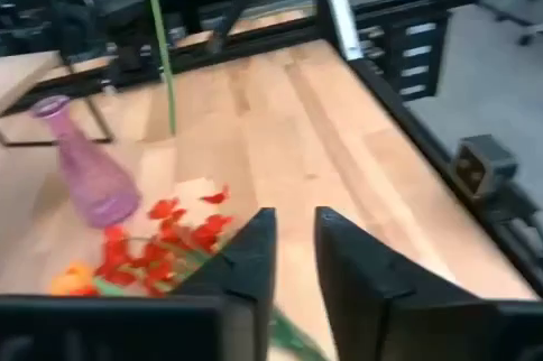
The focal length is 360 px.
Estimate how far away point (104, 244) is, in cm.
35.4
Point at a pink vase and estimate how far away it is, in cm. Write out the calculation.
Position in the image: (100, 183)
Edges: (33, 105), (125, 219)
Size in the image = √((125 - 33)² + (219 - 105)²) = 146 px
Actual size ≈ 15.1 cm
Depth = focal length · actual size / size in the image = 360 · 15.1 / 146 = 37.2 cm
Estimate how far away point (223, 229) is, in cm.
33.9
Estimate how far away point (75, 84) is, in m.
0.679
